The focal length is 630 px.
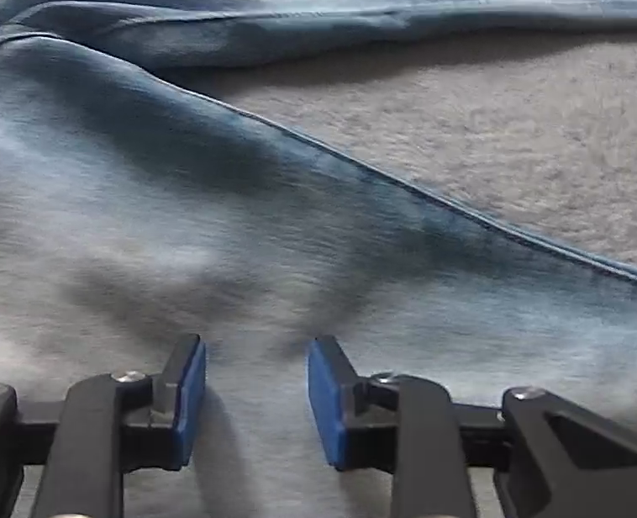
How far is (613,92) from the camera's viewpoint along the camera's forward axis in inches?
11.28

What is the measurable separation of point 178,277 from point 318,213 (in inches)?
2.01

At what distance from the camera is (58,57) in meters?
0.218

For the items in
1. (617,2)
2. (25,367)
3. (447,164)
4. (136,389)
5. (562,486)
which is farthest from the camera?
(617,2)

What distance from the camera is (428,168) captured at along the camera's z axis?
237 millimetres

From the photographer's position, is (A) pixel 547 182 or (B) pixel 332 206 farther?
(A) pixel 547 182

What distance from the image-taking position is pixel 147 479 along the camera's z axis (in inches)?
5.92

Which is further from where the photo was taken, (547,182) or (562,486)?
(547,182)

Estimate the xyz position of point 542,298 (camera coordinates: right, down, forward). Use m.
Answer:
(0.076, 0.014, 0.202)

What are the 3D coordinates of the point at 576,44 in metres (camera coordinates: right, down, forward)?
(0.144, -0.113, 0.308)

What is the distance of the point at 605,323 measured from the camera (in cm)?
19.8

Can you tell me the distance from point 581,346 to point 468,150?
0.094m

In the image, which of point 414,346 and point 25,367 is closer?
point 25,367

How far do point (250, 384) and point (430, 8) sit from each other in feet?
0.698

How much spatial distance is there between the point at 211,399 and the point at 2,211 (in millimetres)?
93

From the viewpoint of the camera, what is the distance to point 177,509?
0.147 metres

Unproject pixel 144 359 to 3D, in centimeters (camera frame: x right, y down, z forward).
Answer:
(-4.7, 2.8, 16.7)

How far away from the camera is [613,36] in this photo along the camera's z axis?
322 mm

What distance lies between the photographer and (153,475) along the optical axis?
0.151m

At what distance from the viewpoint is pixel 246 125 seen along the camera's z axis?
21.1cm

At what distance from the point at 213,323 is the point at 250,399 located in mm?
26

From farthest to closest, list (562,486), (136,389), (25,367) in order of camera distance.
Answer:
1. (25,367)
2. (136,389)
3. (562,486)

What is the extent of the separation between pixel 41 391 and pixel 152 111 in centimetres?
10.6
